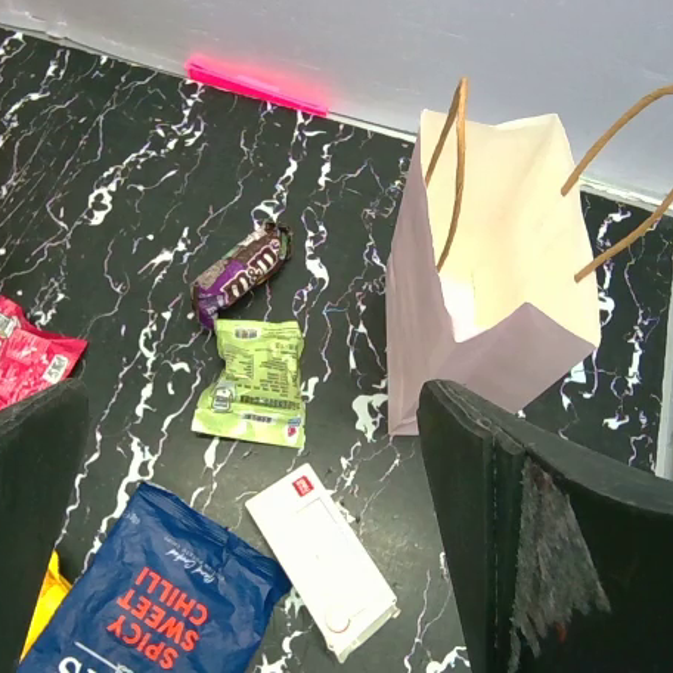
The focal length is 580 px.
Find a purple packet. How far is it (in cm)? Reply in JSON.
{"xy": [260, 256], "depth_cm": 49.5}
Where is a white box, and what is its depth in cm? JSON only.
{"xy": [346, 592], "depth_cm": 39.3}
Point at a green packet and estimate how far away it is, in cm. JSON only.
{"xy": [253, 403], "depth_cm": 46.6}
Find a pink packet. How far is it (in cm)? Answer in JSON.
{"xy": [34, 359], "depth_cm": 47.9}
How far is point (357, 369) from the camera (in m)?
0.495
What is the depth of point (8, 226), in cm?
54.3
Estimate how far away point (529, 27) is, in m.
0.482
